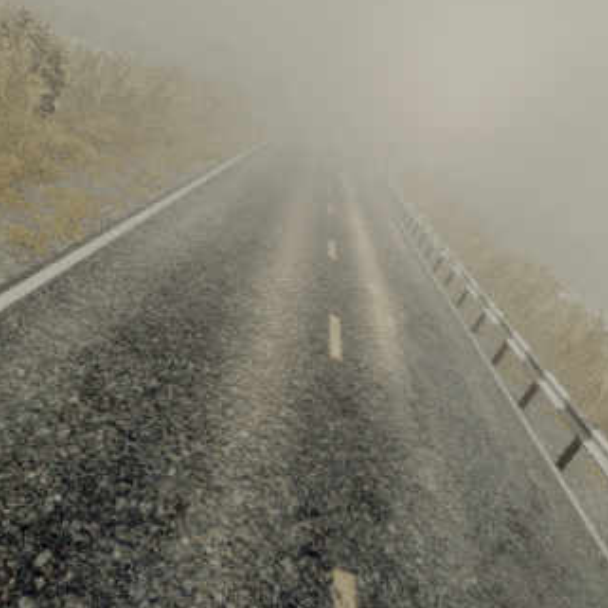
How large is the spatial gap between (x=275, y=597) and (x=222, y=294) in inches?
205

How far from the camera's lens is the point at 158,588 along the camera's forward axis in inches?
138

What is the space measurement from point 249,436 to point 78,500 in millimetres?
1898

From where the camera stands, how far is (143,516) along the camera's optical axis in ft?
13.1

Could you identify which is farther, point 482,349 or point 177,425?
point 482,349

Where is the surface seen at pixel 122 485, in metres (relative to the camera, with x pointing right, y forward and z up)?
(-1.30, 4.18, -1.29)

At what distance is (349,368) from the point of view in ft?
26.9

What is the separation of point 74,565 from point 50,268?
4.39 m

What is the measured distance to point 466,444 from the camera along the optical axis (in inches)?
309

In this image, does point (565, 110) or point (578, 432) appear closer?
point (578, 432)

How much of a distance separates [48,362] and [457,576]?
3966 millimetres

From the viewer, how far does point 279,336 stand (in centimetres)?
808

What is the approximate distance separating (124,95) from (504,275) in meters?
13.0

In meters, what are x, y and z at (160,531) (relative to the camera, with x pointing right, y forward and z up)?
(-0.97, 3.94, -1.53)

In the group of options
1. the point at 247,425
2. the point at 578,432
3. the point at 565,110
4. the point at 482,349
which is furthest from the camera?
the point at 565,110

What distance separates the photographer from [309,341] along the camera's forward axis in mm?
8405

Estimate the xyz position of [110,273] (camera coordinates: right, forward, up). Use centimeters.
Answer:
(-244, 756, 36)

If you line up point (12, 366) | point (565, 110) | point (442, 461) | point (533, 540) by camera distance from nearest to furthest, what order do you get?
point (12, 366) → point (533, 540) → point (442, 461) → point (565, 110)

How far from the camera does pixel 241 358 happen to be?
6.92 meters

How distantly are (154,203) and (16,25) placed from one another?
15.9ft

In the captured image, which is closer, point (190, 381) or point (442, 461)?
point (190, 381)

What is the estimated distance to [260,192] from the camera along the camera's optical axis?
1743cm
